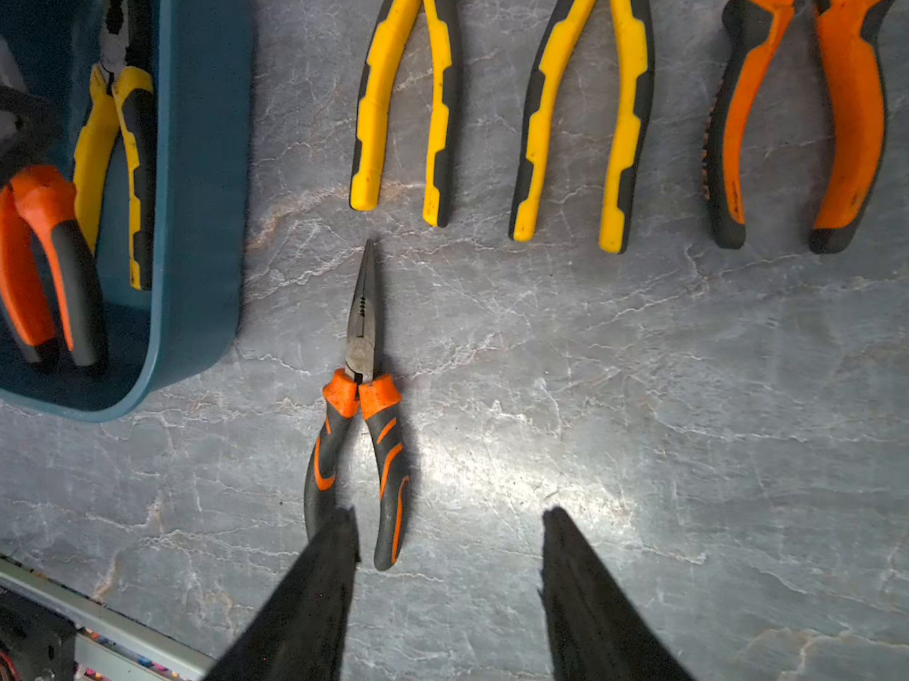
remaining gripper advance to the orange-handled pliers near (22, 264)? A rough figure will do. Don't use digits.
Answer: Five inches
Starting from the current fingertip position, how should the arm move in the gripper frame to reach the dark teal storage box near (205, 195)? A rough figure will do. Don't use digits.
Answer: Left by five inches, up by one inch, forward by six inches
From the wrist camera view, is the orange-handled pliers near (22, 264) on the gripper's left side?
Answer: Yes
